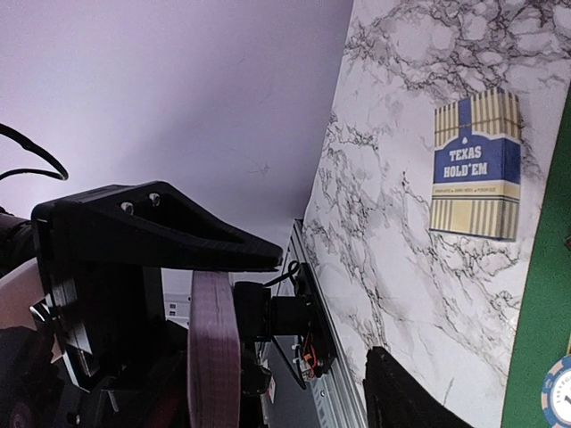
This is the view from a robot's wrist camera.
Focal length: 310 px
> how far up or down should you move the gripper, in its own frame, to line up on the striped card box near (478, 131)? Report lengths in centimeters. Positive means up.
6.3
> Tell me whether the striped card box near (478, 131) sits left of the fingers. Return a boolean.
False
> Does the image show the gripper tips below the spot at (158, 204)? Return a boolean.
True
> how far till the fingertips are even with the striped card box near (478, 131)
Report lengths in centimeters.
9.9
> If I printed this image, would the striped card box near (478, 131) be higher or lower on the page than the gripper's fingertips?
Higher
